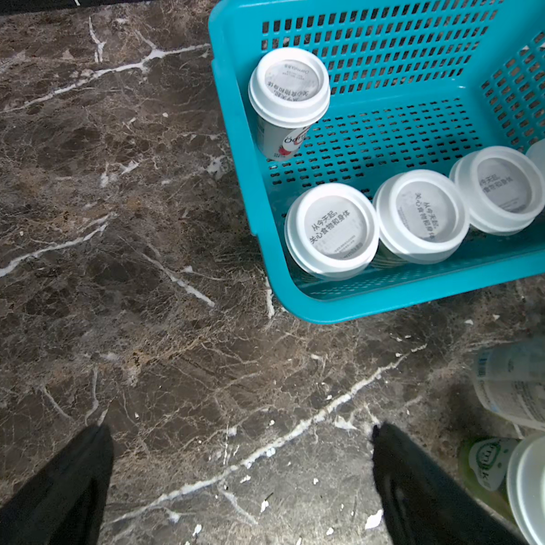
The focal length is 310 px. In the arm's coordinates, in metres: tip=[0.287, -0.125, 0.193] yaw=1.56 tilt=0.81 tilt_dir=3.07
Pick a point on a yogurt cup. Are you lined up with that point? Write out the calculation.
Yogurt cup: at (290, 87)
Where the gripper would land if lowered straight down: (229, 401)
Error right in the picture: about 0.051 m
Error up in the picture: about 0.246 m
Picture right, in the arm's axes = (cos(yaw), sin(yaw)) = (cos(1.56), sin(1.56)) = (0.011, 1.000)
Picture up, in the arm's axes = (-sin(yaw), cos(yaw)) = (-1.000, 0.011)
Move = error right * picture right + error up * picture up = 0.051 * (0.011, 1.000) + 0.246 * (-1.000, 0.011) = (-0.245, 0.054) m
New position = tip + move = (0.287, -0.125) + (-0.245, 0.054) = (0.042, -0.071) m
Length of the move = sqrt((-0.245)^2 + 0.054^2) = 0.251 m
Lined up (within 0.02 m)? 0.251 >= 0.02, so no
